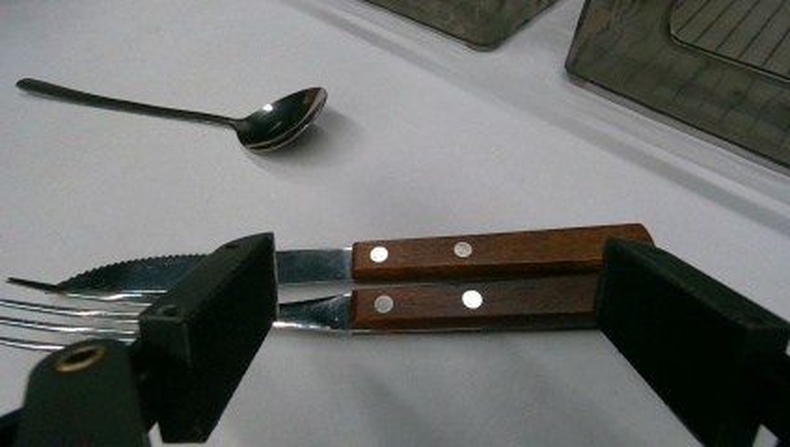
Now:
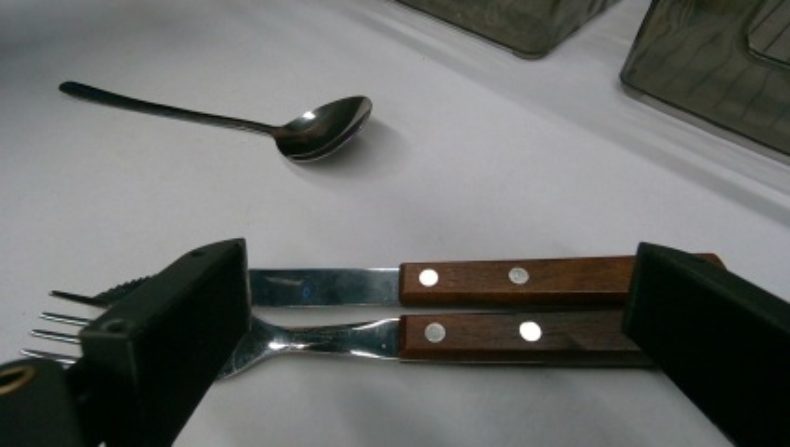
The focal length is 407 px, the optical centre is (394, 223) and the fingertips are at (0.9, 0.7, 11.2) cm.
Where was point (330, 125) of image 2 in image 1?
[288, 115]
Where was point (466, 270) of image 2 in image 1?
[414, 247]
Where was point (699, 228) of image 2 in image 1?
[633, 202]
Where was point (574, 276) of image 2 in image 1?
[515, 248]
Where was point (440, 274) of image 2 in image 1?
[390, 251]
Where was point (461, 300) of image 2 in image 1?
[409, 274]
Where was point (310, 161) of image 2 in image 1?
[268, 150]
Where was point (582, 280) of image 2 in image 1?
[521, 251]
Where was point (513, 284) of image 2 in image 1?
[458, 257]
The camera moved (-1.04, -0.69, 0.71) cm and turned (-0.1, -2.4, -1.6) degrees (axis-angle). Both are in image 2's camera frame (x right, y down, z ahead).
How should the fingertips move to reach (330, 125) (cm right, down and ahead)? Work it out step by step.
In image 1: (288, 115)
Lens distortion: small
Corrected for the turn = (288, 115) rotated by (0.1, 2.4, 1.6) degrees = (309, 113)
Disparity in x = 309 − 330 = -21 px
Pixels from centre = 309 − 394 = -85 px
Depth = (focal length × move right − pixels from centre × move ahead) / disparity = (407 × (-1.04) − (-85) × 0.71) / (-21) = (-423.28 − (-60.35)) / (-21) = -362.93 / (-21) = 17.3 cm
Right of the camera = (x − centre x) × depth / focal length = (330 − 394) × 17.3 / 407 = -2.7 cm
Down from the camera = (y − centre y) × depth / focal length = (125 − 223) × 17.3 / 407 = -4.2 cm
Offset = (right, down, depth) − fingertips = (-2.7, -4.2, 17.3) − (0.9, 0.7, 11.2) = (-3.6, -4.9, 6.1) cm
Between the fingers? no
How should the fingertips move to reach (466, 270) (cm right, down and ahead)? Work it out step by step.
In image 1: (414, 247)
Lens distortion: small
Corrected for the turn = (414, 247) rotated by (0.1, 2.4, 1.6) degrees = (430, 247)
Disparity in x = 430 − 466 = -36 px
Pixels from centre = 430 − 394 = 36 px
Depth = (focal length × move right − pixels from centre × move ahead) / disparity = (407 × (-1.04) − 36 × 0.71) / (-36) = (-423.28 − 25.56) / (-36) = -448.84 / (-36) = 12.5 cm
Right of the camera = (x − centre x) × depth / focal length = (466 − 394) × 12.5 / 407 = 2.2 cm
Down from the camera = (y − centre y) × depth / focal length = (270 − 223) × 12.5 / 407 = 1.4 cm
Offset = (right, down, depth) − fingertips = (2.2, 1.4, 12.5) − (0.9, 0.7, 11.2) = (1.3, 0.7, 1.3) cm
Between the fingers? maybe
